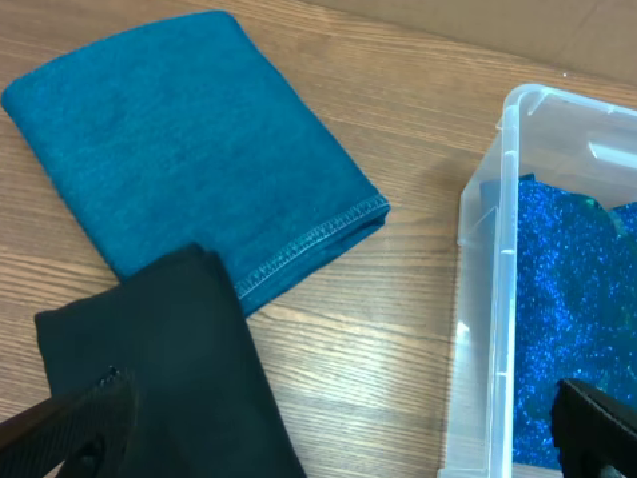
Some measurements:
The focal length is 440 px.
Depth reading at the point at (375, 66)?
Approx. 51.1 centimeters
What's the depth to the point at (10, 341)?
Approx. 35.8 centimeters
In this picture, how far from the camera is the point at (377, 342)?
Approx. 38.7 centimeters
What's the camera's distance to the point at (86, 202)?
Approx. 36.0 centimeters
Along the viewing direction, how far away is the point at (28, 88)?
Approx. 38.1 centimeters
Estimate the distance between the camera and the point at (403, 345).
Approx. 38.9 centimeters
